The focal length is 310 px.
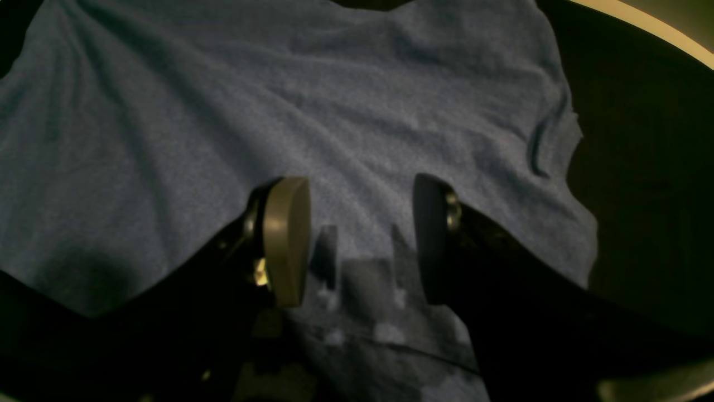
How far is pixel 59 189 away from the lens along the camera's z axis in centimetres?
24.3

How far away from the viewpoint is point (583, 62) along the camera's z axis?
37.8 cm

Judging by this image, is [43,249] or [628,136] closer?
[43,249]

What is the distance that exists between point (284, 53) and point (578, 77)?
34.4cm

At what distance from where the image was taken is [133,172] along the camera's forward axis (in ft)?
0.838

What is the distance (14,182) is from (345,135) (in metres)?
0.273

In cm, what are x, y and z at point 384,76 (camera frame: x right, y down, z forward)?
(2.7, -13.0, 31.9)

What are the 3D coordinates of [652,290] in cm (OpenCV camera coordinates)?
(24.7, 7.5, 25.3)

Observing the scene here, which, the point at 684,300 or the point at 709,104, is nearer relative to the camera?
the point at 684,300

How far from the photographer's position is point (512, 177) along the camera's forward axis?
0.899 feet

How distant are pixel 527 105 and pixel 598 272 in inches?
6.68

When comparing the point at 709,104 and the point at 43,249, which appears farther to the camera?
the point at 709,104

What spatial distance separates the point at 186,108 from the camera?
28.2 cm

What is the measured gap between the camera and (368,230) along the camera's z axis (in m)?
0.244

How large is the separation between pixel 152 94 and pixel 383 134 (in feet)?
0.727

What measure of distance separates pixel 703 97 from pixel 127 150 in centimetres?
65.3

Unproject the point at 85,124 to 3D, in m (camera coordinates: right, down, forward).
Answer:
(-0.242, -0.068, 0.269)

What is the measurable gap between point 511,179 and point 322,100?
0.192 metres

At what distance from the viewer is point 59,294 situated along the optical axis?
21.0 centimetres

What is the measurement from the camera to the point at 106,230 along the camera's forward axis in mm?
233

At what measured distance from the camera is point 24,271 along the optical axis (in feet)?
0.700
